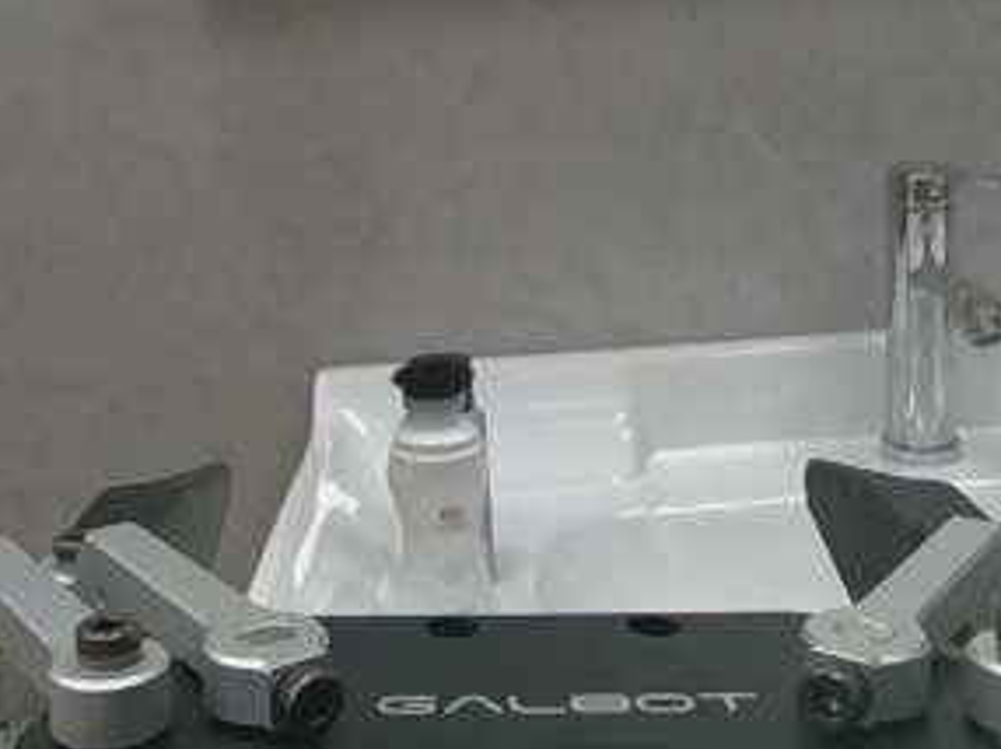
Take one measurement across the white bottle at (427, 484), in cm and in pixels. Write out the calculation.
True size ≈ 4.1 cm
Endpoints: (390, 486), (488, 483)
Size in the image = √((488 − 390)² + (486 − 483)²) = 98 px
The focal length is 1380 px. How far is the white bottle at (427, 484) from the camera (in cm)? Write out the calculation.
Distance from the camera = focal length × true size ÷ size in the image = 1380 × 4.1 ÷ 98 = 57.7 cm
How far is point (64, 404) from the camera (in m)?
0.947
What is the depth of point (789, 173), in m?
0.928
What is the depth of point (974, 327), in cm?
75.3
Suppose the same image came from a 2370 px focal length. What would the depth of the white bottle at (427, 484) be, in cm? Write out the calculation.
Distance from the camera = focal length × true size ÷ size in the image = 2370 × 4.1 ÷ 98 = 99.2 cm
